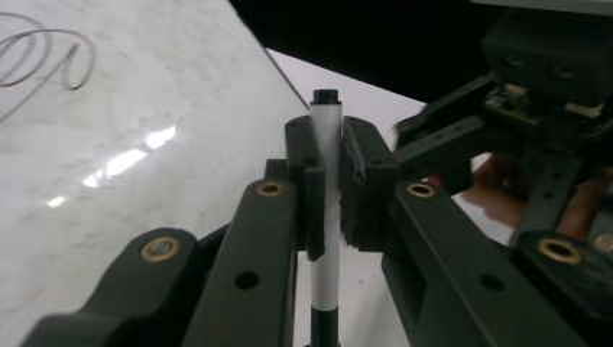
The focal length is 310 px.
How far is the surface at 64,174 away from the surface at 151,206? About 4.5 cm.
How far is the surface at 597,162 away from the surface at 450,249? About 12.1 cm.
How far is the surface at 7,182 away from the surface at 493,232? About 35.8 cm.
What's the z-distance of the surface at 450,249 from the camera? About 5.9 cm.
